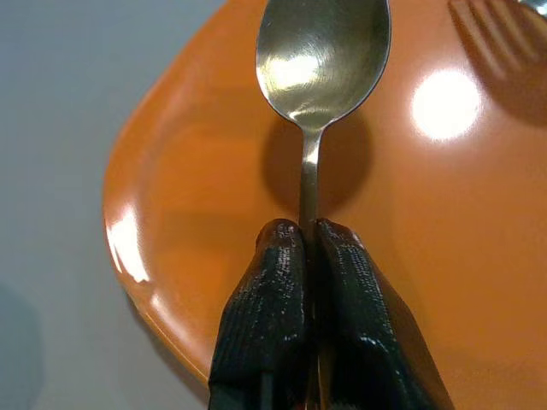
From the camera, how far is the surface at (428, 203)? 12.0 cm
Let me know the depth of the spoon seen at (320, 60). 11.2 cm
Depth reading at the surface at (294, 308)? 6.3 cm
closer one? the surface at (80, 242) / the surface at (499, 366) the surface at (499, 366)
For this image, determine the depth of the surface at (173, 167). 14.5 cm
